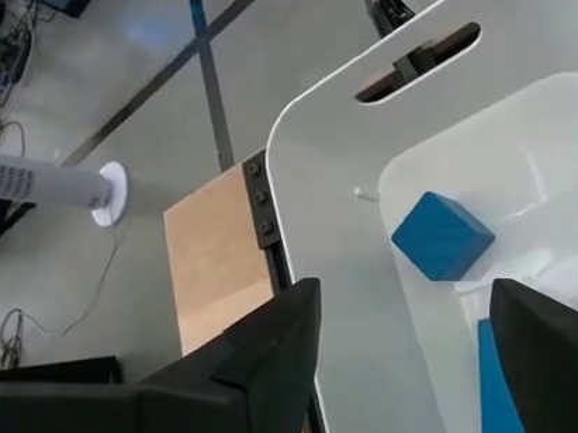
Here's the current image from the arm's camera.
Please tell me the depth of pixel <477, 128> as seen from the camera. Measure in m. 0.218
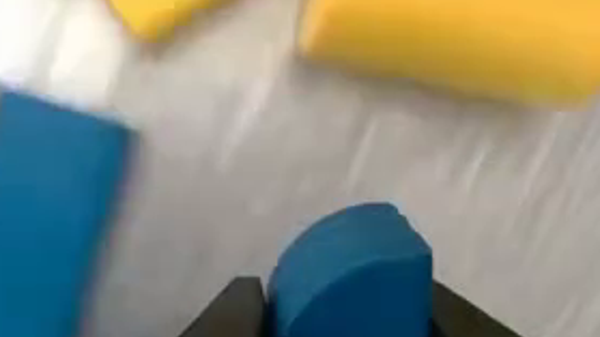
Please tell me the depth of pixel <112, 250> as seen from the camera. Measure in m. 0.152
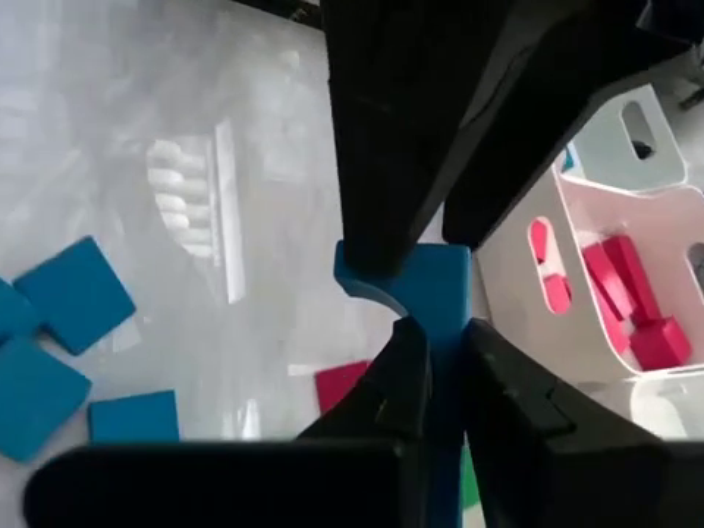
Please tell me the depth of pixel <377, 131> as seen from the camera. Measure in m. 0.086
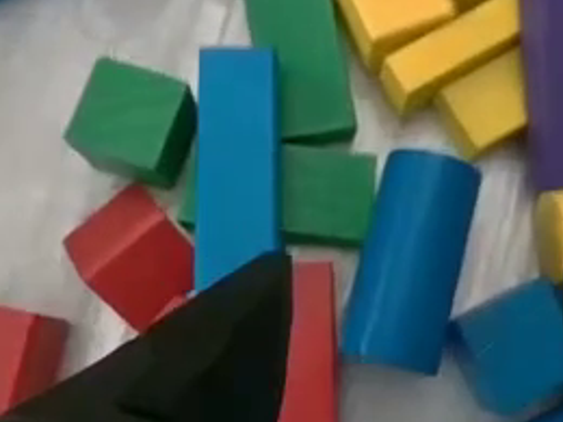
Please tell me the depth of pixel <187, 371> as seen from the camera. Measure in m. 0.071
